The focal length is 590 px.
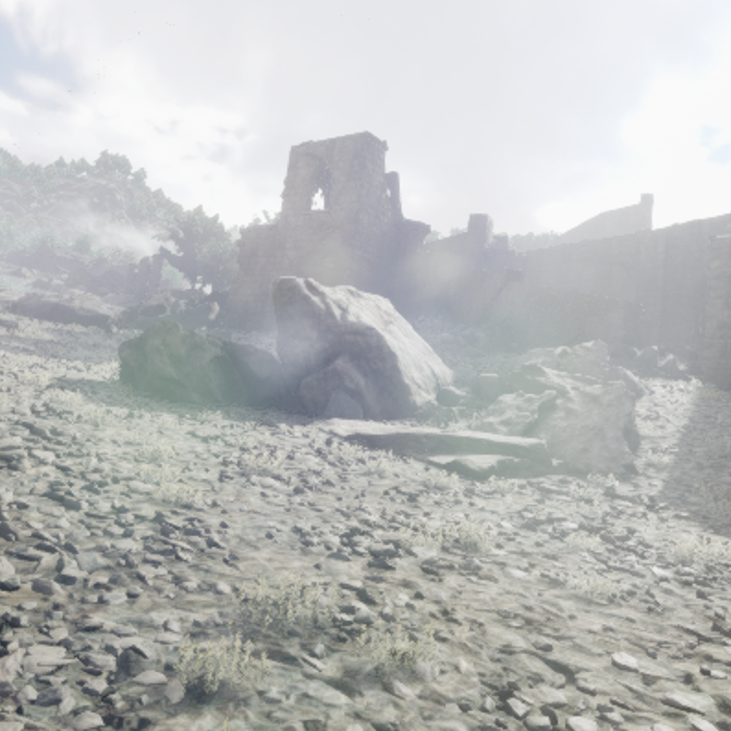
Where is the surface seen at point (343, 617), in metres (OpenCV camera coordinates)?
(-0.11, 1.26, 3.17)

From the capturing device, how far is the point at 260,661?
263cm

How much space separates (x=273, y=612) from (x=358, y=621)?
434mm

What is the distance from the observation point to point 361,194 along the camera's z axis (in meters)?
31.2

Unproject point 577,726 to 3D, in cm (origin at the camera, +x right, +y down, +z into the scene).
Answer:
(83, 139, 248)

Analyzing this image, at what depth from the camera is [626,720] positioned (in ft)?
8.55

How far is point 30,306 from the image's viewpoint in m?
33.7

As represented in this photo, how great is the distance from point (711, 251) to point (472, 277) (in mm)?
12218

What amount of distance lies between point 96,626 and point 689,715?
255cm

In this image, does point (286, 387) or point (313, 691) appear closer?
point (313, 691)

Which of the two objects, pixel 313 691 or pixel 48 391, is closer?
pixel 313 691

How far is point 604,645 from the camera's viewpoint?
11.1ft

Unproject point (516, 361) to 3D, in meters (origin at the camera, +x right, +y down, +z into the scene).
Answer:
(4.65, -0.20, 18.10)

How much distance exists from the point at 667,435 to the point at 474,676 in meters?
9.94

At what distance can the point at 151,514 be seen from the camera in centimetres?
465

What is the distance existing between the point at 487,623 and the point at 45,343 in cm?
2398

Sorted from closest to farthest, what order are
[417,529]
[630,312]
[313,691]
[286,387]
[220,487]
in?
[313,691]
[417,529]
[220,487]
[286,387]
[630,312]

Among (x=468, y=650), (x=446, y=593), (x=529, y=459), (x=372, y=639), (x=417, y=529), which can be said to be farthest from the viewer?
(x=529, y=459)

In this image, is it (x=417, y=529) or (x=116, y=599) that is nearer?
(x=116, y=599)

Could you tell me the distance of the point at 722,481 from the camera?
8.82 metres

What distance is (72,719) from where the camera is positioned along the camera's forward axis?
2029 mm

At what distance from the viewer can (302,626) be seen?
3.05 meters

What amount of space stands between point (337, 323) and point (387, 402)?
232 centimetres
